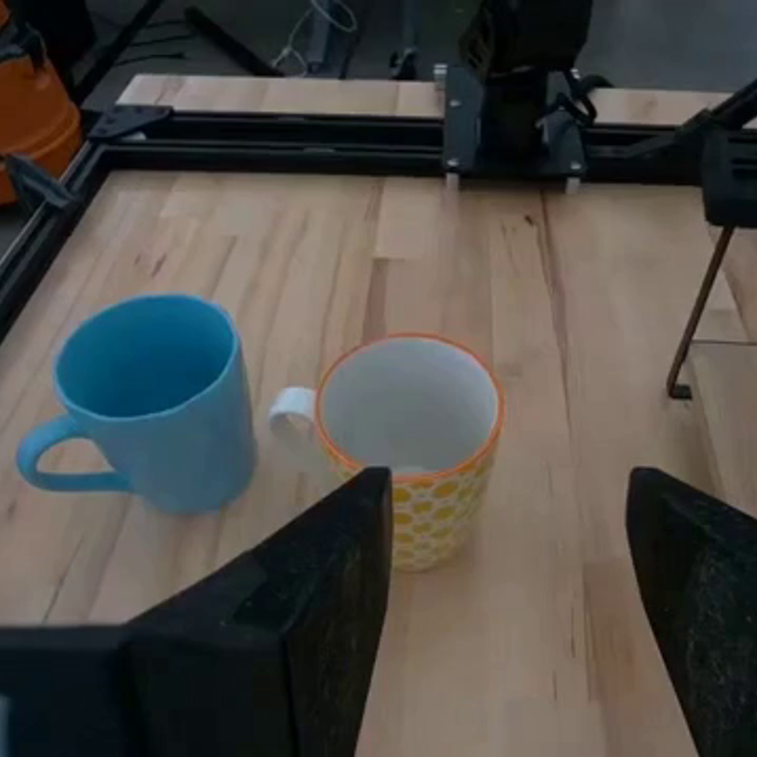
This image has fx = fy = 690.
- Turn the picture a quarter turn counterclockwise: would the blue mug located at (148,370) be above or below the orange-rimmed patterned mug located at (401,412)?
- Below
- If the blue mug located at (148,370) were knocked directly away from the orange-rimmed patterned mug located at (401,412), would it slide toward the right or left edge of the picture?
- Left
